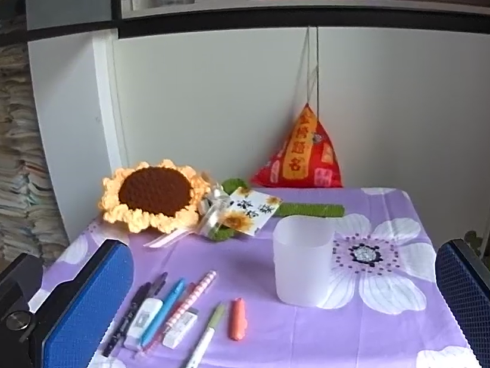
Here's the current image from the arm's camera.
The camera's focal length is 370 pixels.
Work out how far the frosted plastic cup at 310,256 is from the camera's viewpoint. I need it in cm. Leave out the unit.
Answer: 39.3
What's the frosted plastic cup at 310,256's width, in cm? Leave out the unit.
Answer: 6.6
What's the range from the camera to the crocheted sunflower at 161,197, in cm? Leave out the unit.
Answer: 57.4
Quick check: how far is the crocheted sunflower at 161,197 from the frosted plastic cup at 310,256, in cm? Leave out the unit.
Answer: 29.6
